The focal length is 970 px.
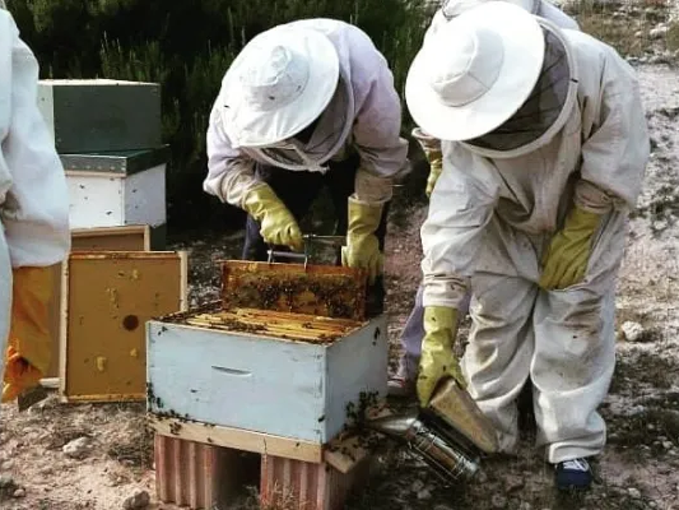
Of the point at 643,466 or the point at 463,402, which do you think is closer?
the point at 463,402

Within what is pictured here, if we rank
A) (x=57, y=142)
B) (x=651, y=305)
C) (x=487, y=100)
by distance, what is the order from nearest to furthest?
(x=487, y=100) → (x=57, y=142) → (x=651, y=305)

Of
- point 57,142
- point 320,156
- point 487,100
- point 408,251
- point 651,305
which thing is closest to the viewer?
point 487,100

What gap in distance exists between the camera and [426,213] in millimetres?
5744

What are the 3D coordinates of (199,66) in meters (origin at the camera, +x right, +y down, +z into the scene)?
(-0.80, -1.07, 5.50)

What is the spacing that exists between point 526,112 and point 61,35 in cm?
385

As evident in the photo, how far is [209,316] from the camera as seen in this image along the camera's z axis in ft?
8.98

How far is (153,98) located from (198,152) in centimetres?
143

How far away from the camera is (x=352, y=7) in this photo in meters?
5.95

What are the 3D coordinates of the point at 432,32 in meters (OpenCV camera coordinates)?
(0.31, -0.75, 3.25)

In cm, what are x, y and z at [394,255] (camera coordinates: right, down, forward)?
(31, 0, 552)

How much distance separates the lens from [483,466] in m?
3.00

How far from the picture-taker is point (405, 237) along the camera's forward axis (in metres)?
5.67

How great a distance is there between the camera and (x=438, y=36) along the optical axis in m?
2.59

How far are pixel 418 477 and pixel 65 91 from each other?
80.2 inches

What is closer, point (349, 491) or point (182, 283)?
point (349, 491)

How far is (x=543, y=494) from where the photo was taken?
9.29ft

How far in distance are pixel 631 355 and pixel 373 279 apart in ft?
4.05

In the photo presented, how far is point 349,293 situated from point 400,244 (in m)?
2.86

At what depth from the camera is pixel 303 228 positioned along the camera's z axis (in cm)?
573

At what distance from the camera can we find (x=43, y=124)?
2.10 meters

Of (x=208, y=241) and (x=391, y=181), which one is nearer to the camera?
(x=391, y=181)

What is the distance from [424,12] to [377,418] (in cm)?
504
